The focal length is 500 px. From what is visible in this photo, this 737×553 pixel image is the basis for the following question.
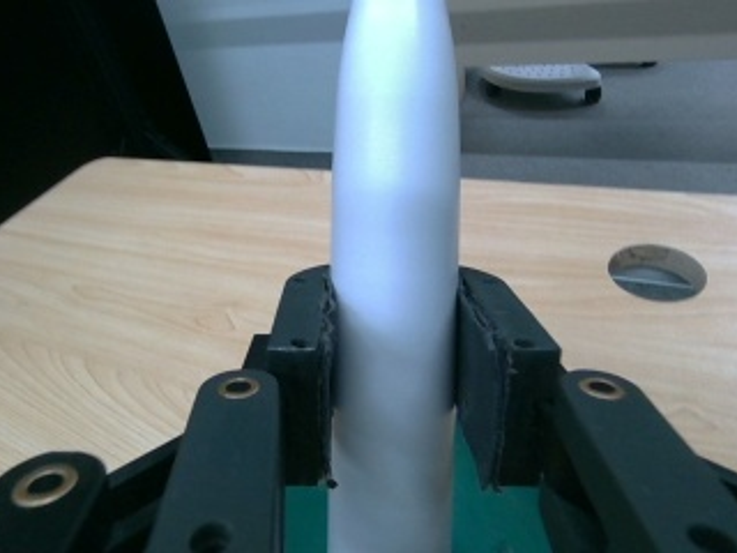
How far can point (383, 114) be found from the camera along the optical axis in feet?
0.28

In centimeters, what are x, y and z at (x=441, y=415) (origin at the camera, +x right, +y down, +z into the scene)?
(1.3, 2.6, 9.2)

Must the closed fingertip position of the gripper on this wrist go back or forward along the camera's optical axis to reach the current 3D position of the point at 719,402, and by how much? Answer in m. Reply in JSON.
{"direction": "forward", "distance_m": 0.118}

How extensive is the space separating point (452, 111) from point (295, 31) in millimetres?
1267

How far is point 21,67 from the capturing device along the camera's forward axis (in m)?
1.02

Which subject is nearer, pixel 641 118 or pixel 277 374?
pixel 277 374

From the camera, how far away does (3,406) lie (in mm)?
291

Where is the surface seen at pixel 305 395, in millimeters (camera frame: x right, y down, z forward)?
(-9, 18, 74)

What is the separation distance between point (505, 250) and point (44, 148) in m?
1.16

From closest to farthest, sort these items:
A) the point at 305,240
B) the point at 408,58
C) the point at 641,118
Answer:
the point at 408,58, the point at 305,240, the point at 641,118

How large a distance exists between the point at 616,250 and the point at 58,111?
1231 mm

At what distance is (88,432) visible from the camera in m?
0.27

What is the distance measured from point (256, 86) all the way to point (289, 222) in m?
1.09

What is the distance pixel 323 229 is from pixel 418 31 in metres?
0.29

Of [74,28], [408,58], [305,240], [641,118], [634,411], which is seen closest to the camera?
[634,411]

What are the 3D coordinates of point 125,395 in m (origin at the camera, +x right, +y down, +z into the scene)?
(-0.141, 0.069, 0.284)

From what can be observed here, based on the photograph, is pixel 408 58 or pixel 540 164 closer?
pixel 408 58

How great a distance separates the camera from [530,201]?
14.04 inches

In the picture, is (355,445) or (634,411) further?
(355,445)

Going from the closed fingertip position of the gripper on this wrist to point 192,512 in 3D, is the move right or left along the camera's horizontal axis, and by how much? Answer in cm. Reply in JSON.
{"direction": "left", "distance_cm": 2.2}

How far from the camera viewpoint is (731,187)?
103.3cm

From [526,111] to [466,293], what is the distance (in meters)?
1.46

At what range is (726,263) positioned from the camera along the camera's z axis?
0.947 feet

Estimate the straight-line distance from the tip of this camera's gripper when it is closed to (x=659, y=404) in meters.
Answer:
0.18

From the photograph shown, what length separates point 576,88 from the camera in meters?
1.38

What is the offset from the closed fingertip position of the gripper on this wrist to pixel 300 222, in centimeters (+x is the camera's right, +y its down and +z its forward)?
(-5.7, -4.8, 26.9)

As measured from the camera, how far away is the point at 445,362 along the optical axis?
92 millimetres
